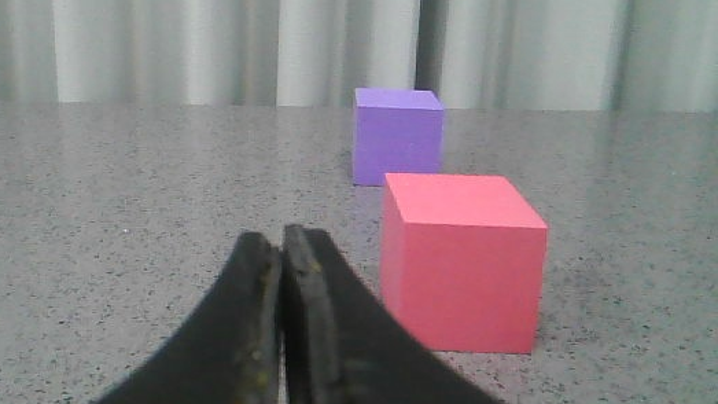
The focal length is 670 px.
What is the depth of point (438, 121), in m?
0.48
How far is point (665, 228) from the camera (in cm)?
43.2
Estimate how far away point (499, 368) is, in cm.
28.7
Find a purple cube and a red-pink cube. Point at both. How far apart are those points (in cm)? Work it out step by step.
Purple cube: pixel (398, 124), depth ≈ 47.9 cm
Red-pink cube: pixel (463, 238), depth ≈ 28.4 cm
Offset across the image ≈ 4.8 cm
Depth offset = 47.9 − 28.4 = 19.5 cm
Total distance = √(offset across the image² + depth offset²) = √(4.8² + 19.5²) = 20.1 cm
